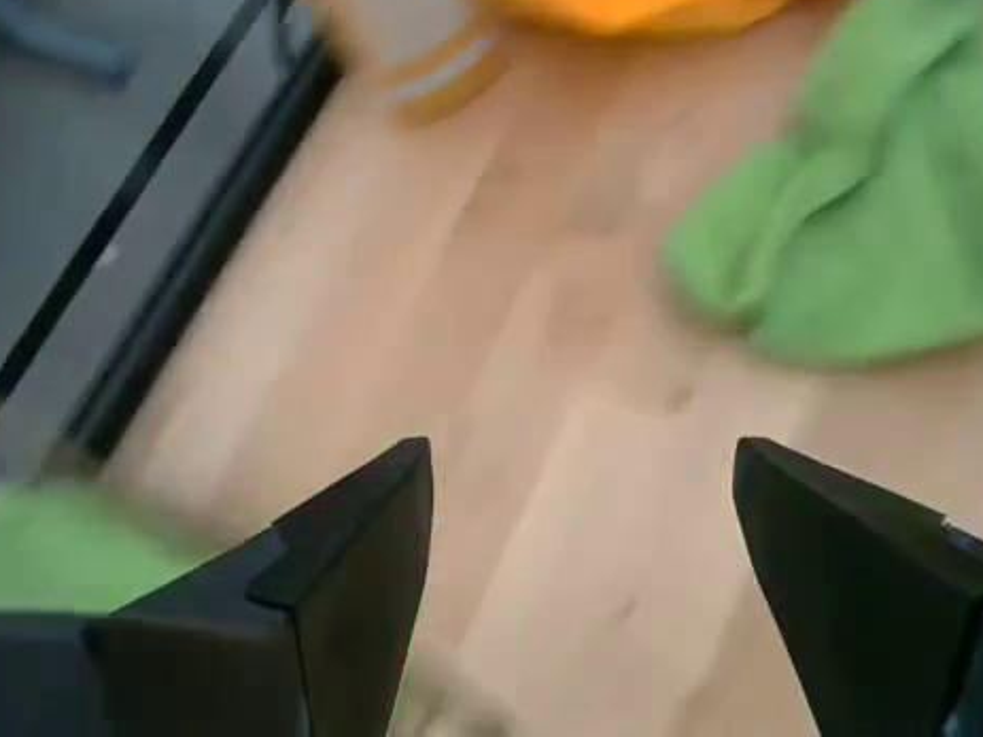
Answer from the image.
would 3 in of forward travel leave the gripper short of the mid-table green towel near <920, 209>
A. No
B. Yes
B.
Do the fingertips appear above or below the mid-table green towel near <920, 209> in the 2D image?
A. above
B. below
B.
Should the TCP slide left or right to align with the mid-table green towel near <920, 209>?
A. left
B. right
B.
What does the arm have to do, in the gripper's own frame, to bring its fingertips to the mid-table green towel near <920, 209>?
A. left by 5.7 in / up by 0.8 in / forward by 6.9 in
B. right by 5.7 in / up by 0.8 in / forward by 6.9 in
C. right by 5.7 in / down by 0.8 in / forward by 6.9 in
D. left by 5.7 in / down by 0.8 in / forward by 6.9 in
B.
